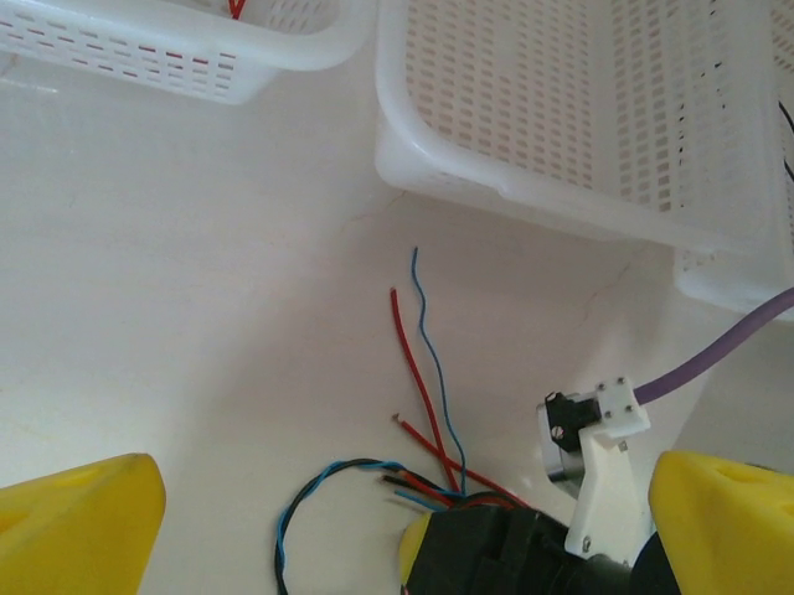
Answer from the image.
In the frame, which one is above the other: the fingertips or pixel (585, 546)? the fingertips
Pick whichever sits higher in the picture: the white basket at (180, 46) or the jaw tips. the white basket at (180, 46)
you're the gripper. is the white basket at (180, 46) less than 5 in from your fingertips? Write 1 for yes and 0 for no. 0
